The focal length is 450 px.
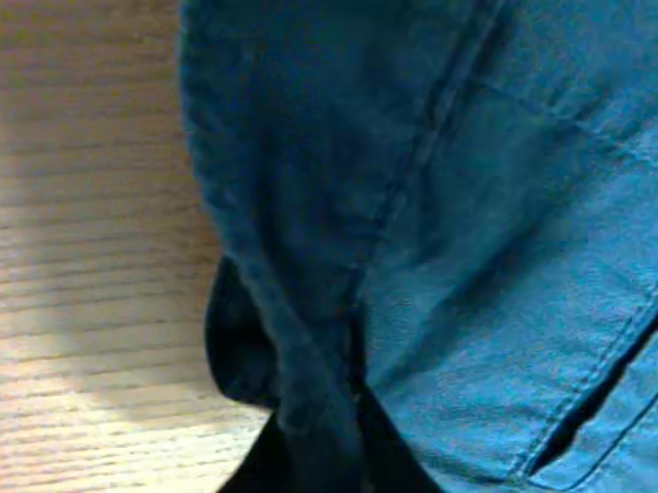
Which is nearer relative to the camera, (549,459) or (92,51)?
(92,51)

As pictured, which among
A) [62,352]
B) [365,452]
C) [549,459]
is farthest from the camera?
[549,459]

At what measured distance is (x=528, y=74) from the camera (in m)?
0.081

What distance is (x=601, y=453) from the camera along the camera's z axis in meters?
0.119

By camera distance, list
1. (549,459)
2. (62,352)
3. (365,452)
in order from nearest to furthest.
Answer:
(365,452)
(62,352)
(549,459)

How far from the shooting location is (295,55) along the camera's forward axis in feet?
0.239

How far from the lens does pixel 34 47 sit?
6.6 cm

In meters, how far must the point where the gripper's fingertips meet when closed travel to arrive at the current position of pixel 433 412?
0.030

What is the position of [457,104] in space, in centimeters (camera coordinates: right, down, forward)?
(2.3, -2.6, 8.1)

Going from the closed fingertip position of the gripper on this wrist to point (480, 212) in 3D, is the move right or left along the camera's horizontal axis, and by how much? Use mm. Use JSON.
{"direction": "right", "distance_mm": 32}

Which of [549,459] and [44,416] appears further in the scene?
[549,459]

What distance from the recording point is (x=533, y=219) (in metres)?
0.094

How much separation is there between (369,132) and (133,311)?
0.055 metres

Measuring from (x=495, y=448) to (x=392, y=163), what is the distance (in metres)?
0.080

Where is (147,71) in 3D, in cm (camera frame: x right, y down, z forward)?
(-2.8, -2.7, 6.8)

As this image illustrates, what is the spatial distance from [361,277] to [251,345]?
0.026 m

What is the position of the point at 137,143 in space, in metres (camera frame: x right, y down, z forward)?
(-0.031, -0.017, 0.072)

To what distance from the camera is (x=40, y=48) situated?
2.59 inches

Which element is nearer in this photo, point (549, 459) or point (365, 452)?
point (365, 452)

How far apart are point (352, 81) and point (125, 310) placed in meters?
0.059

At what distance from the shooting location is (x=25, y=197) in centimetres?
7.4

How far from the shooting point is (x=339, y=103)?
0.078 m

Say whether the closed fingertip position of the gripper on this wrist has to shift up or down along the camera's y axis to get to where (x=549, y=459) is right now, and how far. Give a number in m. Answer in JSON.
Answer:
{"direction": "down", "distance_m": 0.023}

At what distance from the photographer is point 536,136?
0.087 meters

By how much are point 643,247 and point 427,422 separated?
6.4 cm

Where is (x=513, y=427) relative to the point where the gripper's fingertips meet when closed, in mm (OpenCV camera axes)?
(47, 12, 16)
